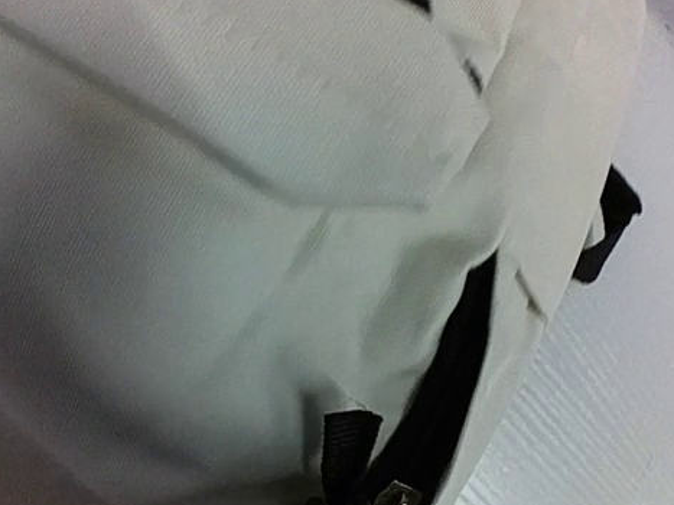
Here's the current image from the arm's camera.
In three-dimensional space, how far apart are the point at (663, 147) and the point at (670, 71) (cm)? 6.1
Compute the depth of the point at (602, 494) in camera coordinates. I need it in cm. 18.5
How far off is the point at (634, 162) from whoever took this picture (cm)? 22.1
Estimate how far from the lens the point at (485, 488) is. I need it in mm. 179
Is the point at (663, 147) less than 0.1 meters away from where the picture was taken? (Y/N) N
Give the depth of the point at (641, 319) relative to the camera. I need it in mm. 204
